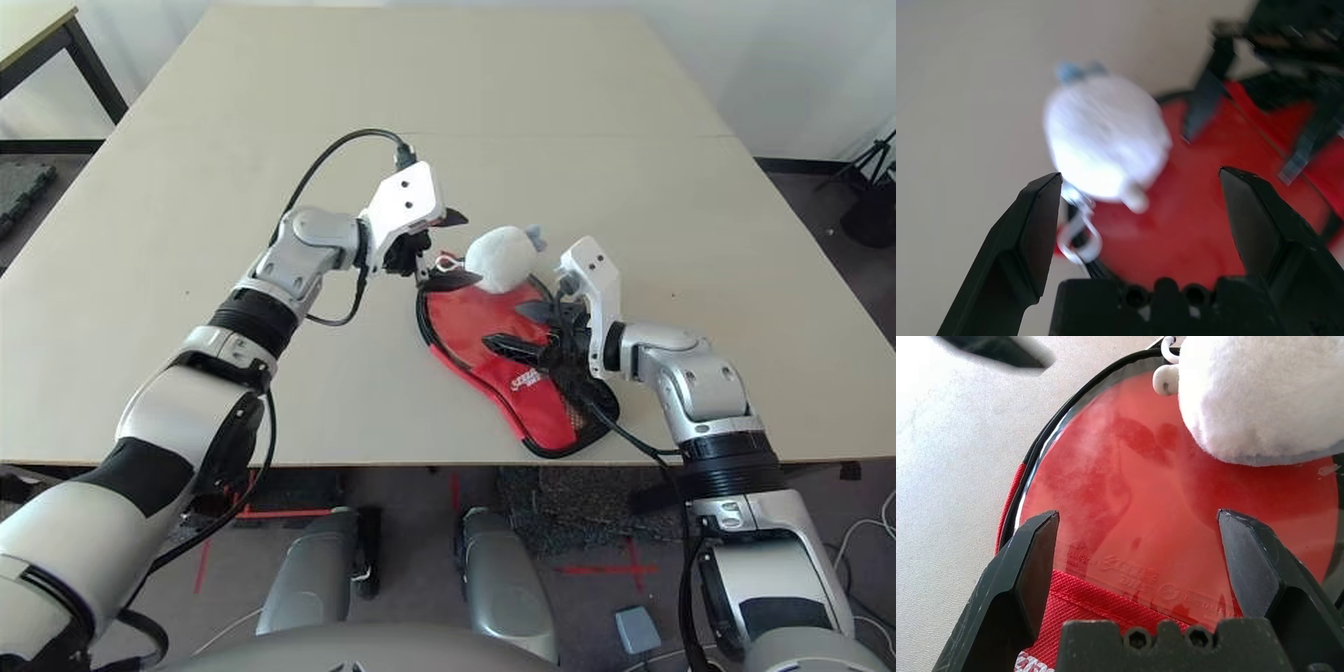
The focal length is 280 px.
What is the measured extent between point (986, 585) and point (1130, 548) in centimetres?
6.8

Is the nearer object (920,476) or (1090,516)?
(1090,516)

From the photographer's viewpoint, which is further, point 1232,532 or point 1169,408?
point 1169,408

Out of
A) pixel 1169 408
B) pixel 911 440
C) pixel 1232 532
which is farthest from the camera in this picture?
pixel 911 440

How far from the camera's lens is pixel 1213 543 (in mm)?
122

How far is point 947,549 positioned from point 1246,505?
16.7cm

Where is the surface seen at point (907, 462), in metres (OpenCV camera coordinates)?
(-0.160, -0.032, 0.209)

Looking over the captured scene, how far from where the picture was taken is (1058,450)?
0.507 feet

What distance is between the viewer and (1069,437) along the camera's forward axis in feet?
0.52

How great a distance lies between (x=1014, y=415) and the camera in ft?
0.66

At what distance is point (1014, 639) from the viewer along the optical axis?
80mm

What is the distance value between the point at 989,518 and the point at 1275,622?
151mm

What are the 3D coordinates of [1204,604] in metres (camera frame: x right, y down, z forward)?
(0.036, 0.041, 0.111)

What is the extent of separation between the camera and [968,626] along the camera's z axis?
6.5 cm

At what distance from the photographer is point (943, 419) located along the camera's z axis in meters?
0.22

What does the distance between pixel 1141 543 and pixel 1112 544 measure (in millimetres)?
14

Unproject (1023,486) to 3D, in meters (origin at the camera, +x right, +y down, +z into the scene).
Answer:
(-0.050, -0.009, 0.148)

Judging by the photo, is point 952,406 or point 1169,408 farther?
point 952,406

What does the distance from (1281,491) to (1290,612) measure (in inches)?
2.81

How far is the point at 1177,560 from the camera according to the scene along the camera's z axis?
121mm

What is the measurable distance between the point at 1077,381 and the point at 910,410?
0.517ft

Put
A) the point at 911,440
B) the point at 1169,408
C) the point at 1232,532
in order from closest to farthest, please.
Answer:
the point at 1232,532
the point at 1169,408
the point at 911,440

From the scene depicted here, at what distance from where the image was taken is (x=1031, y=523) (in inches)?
4.03
